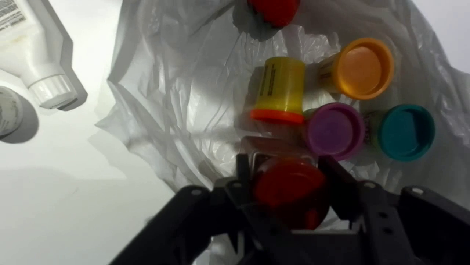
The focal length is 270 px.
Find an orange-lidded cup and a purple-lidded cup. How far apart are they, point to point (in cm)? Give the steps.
Orange-lidded cup: pixel (363, 70), depth ≈ 23.3 cm
Purple-lidded cup: pixel (334, 130), depth ≈ 23.7 cm
Difference in the image plane ≈ 5.7 cm
Depth difference = 23.7 − 23.3 = 0.4 cm
Total distance = √(difference in the image plane² + depth difference²) = √(5.7² + 0.4²) = 5.7 cm
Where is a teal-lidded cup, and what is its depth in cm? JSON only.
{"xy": [405, 133], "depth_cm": 24.7}
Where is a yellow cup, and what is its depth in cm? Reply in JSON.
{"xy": [281, 84], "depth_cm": 23.9}
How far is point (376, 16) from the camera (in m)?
0.236
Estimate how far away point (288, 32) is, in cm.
26.9
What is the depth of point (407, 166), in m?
0.278
